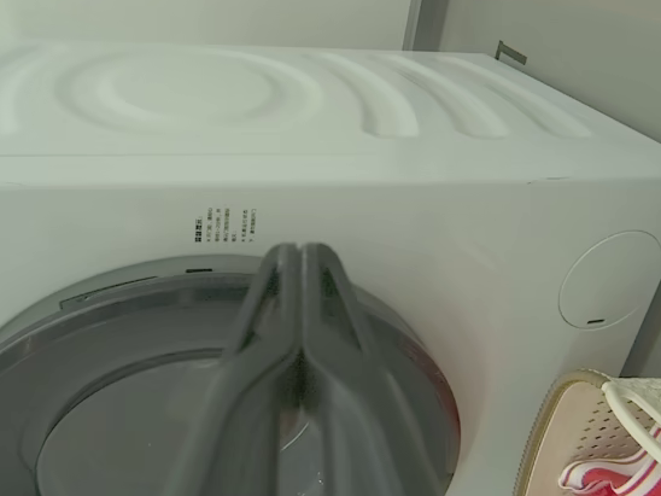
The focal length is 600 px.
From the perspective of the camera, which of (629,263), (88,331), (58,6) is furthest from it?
(58,6)

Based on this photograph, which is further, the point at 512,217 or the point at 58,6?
the point at 58,6

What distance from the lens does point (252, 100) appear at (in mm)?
587

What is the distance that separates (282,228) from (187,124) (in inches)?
5.77

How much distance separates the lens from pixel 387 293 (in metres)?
0.489

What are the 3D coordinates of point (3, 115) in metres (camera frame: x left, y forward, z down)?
(0.286, 0.503, -0.117)

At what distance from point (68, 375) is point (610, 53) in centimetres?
64.8

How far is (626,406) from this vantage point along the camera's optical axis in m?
0.470

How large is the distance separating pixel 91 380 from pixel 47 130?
0.208 m

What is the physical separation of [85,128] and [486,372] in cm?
40.8

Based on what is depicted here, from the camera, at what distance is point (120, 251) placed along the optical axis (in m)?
0.435

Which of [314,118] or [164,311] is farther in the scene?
[314,118]

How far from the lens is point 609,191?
48.9cm

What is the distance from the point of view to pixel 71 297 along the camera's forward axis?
0.416 m

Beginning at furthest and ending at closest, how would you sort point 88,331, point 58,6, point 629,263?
point 58,6 > point 629,263 > point 88,331

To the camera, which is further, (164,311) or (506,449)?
(506,449)

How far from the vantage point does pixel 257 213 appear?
0.443 metres

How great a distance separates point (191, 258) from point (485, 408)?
0.307m

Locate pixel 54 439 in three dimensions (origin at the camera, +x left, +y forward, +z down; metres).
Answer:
(0.244, 0.511, 0.170)

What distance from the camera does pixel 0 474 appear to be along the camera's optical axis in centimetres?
48.1

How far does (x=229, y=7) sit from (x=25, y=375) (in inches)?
26.97

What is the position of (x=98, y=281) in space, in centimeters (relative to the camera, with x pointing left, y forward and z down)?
(16.9, 42.4, 2.4)

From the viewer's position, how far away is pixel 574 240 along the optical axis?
499 mm
